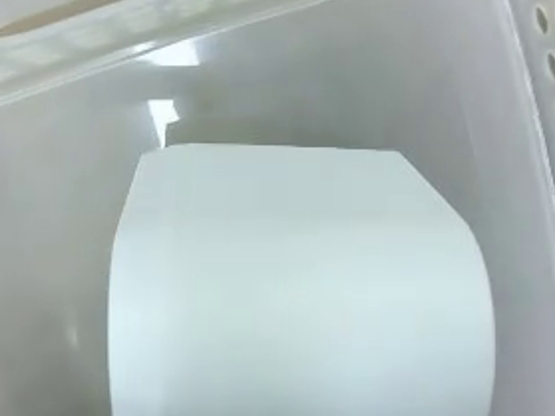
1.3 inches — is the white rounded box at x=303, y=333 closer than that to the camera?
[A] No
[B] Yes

A

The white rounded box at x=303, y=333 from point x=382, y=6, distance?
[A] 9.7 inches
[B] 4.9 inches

B

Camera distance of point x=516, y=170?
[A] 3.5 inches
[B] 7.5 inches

B

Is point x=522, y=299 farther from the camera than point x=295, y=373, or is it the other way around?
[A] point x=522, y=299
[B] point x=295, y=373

A

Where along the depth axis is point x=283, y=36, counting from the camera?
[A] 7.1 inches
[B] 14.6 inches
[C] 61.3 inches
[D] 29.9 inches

A

